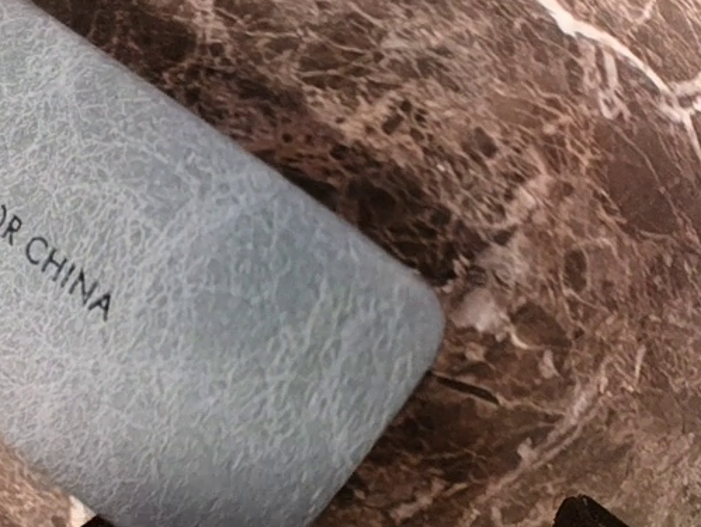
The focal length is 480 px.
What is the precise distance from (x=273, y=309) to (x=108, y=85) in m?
0.04

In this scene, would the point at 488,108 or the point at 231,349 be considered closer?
the point at 231,349

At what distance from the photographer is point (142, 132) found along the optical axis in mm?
68

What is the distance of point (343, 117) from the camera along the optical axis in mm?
106

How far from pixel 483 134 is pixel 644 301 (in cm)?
6.4

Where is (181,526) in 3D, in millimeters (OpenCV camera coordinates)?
(-28, 43, 67)

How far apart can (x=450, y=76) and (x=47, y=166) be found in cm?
8.9

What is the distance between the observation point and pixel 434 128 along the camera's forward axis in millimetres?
109

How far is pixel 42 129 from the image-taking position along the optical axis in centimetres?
6.6

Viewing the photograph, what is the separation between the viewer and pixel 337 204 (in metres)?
0.11

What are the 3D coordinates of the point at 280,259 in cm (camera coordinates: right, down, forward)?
(-1.0, -0.1, 7.0)

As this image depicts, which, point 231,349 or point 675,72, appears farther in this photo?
point 675,72

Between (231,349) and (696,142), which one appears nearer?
(231,349)

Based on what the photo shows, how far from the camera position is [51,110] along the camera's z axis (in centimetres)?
6.6

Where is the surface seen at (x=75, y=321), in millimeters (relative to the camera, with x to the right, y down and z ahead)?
(-43, 8, 66)

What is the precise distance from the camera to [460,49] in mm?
110

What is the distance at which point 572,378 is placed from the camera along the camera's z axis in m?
0.11

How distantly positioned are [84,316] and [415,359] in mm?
51

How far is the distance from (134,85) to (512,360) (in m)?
0.10

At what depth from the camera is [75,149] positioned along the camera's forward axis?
66 millimetres

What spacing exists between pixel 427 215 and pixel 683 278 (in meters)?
0.08
